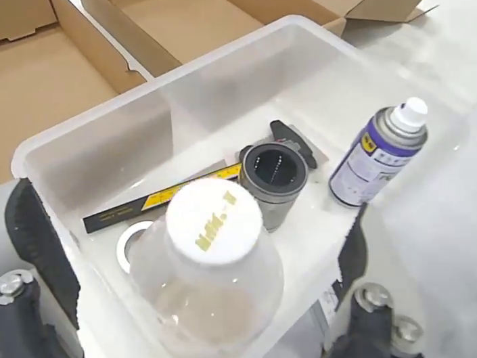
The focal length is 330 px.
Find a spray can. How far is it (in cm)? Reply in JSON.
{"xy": [378, 153], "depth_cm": 25.1}
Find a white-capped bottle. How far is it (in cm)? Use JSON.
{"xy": [212, 265], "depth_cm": 9.0}
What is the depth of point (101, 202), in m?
0.307
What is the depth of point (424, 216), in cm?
117.0
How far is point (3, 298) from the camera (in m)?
0.080
